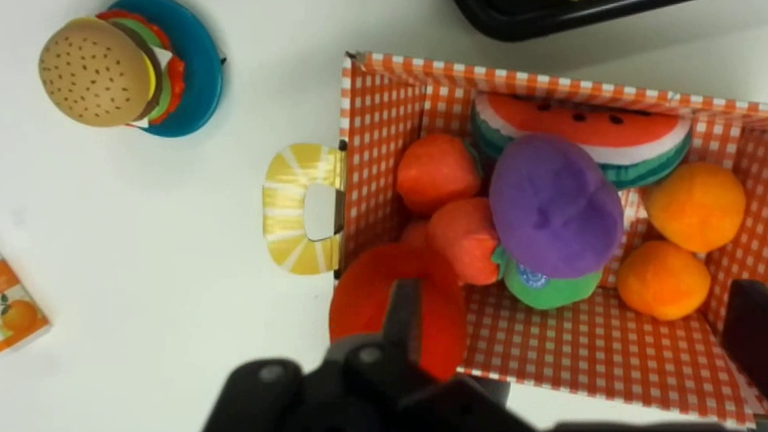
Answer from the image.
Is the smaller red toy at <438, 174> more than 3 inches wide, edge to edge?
no
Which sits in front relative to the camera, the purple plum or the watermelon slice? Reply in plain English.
Comparing the purple plum and the watermelon slice, the smaller distance from the camera belongs to the purple plum.
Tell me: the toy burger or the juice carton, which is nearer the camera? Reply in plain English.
Between the toy burger and the juice carton, the one closer to the camera is the toy burger.
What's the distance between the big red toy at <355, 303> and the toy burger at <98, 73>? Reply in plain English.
Between the big red toy at <355, 303> and the toy burger, the distance is 8.8 inches.
